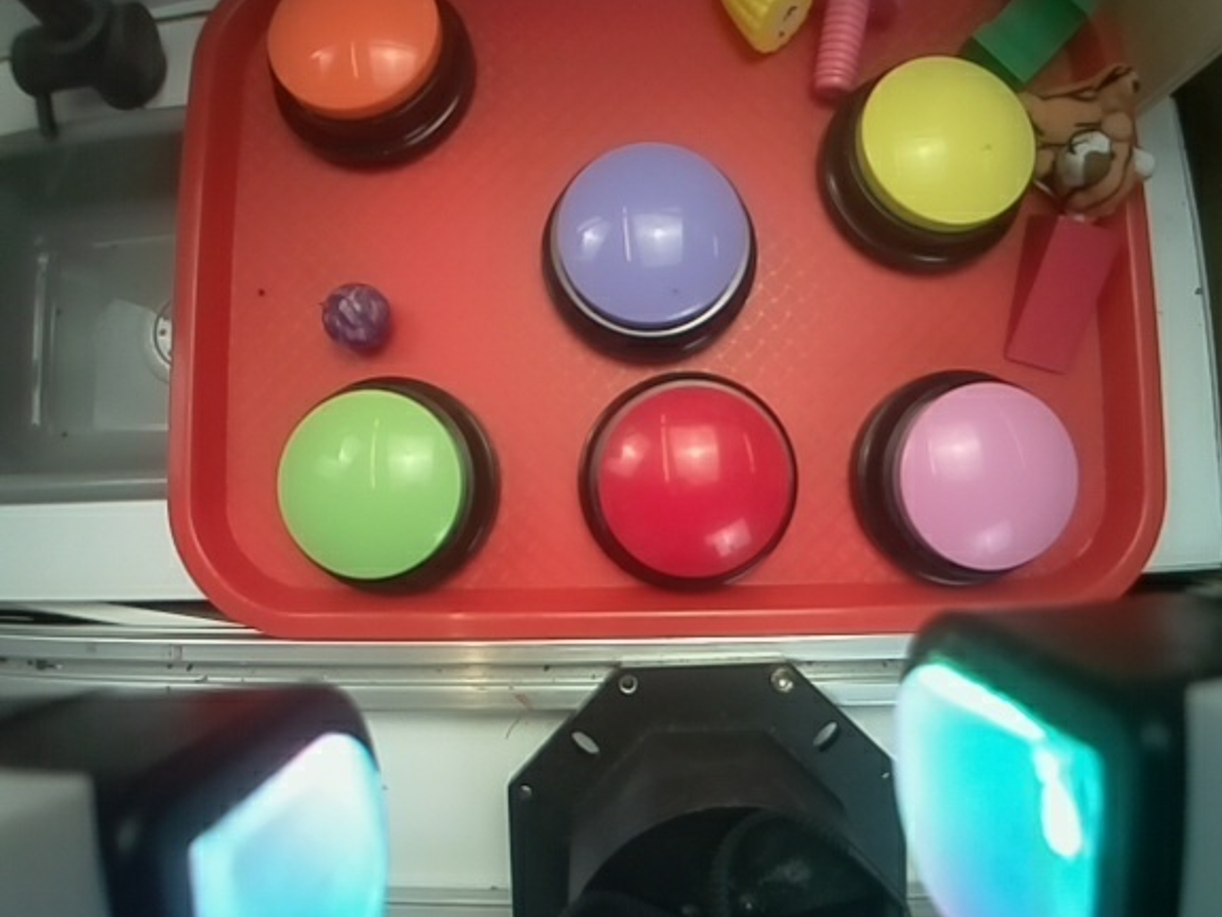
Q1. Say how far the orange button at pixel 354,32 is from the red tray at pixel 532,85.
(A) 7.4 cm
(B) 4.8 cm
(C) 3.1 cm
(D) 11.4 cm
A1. A

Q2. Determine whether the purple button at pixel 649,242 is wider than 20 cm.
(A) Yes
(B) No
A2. B

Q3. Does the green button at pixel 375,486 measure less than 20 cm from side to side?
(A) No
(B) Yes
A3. B

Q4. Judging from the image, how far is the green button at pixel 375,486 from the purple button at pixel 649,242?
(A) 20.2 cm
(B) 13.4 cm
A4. B

